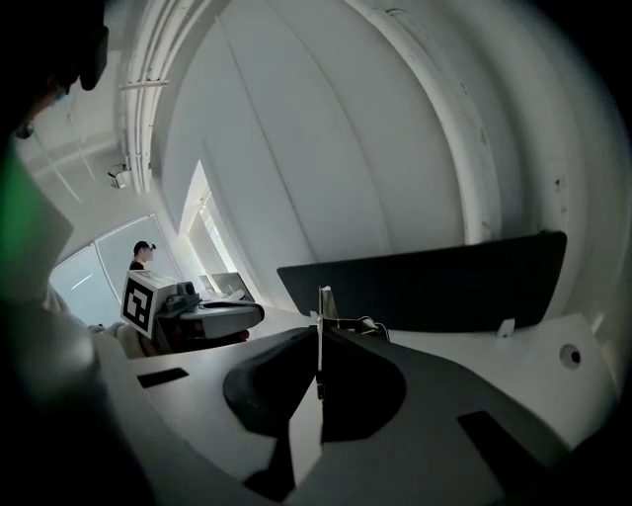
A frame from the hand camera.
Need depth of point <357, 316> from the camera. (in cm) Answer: 43.7 centimeters.
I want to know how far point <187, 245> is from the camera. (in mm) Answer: 2187 millimeters.
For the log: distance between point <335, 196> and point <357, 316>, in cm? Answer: 38.0 centimeters.
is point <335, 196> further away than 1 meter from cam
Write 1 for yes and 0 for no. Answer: 0
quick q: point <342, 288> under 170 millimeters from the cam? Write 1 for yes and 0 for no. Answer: 0
